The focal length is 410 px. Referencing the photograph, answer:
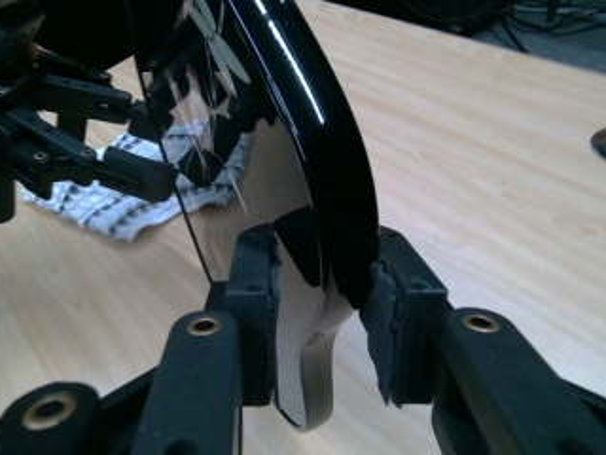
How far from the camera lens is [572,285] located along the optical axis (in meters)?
0.274

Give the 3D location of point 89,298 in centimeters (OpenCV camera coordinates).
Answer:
(-16.8, 5.6, 31.5)

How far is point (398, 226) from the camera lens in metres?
0.321

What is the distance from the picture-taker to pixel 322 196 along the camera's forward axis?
0.251 feet

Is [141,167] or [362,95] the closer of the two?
[141,167]

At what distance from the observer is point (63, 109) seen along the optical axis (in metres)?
0.242

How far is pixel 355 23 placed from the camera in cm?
52.3

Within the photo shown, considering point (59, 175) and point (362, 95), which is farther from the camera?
point (362, 95)

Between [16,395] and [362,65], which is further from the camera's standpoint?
[362,65]

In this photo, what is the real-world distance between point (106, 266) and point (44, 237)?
0.083 meters

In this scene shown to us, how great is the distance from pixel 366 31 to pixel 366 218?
0.494 m

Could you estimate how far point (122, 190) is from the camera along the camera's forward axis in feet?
0.720

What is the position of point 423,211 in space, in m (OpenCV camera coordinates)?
(0.093, -0.013, 0.327)

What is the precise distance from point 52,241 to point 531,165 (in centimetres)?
41.6

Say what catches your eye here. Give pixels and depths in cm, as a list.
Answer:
- plate [307,93]: 7.3 cm
- cloth [116,215]: 34.8 cm

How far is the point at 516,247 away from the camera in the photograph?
0.974 ft

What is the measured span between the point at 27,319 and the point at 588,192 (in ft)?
1.446

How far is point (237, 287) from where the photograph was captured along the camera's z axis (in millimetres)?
75
